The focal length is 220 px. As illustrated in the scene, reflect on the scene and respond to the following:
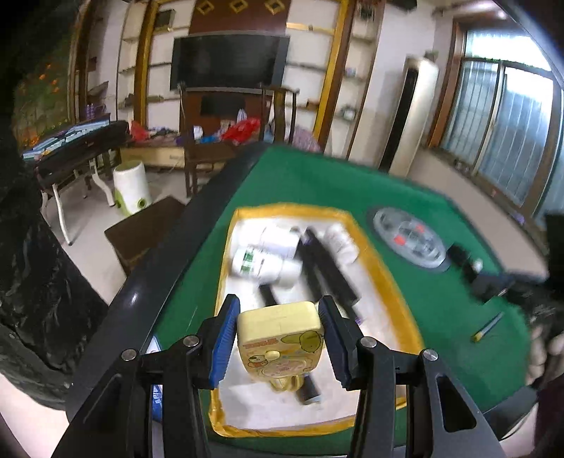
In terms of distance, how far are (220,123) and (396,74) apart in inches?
81.63

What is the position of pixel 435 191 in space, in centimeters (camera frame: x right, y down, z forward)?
(70.6, -23.7, 77.3)

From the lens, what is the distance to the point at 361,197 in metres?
0.521

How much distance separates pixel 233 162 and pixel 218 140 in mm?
1764

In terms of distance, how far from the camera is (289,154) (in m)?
0.679

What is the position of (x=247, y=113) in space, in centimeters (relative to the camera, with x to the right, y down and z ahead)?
(-33.3, -141.3, 203.5)

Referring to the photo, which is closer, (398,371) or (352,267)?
(398,371)

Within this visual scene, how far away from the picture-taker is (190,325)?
0.204 metres

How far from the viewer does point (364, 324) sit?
0.229m

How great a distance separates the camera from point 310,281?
0.265 meters

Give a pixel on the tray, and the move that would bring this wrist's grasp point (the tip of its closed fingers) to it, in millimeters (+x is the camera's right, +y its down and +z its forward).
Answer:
(388,278), offset (134, 8, 108)

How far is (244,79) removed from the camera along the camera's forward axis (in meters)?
1.724

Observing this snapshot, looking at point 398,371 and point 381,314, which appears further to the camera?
point 381,314

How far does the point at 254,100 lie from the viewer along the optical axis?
194.1 centimetres

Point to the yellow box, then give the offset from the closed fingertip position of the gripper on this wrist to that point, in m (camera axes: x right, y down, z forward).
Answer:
(280, 338), offset (0.001, 0.010, -0.036)

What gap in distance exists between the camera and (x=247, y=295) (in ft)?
0.735

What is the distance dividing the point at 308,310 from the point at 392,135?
7.247ft

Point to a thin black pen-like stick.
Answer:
(488, 328)

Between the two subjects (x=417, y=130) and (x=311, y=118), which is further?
(x=311, y=118)

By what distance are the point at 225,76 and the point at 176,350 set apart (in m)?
2.453
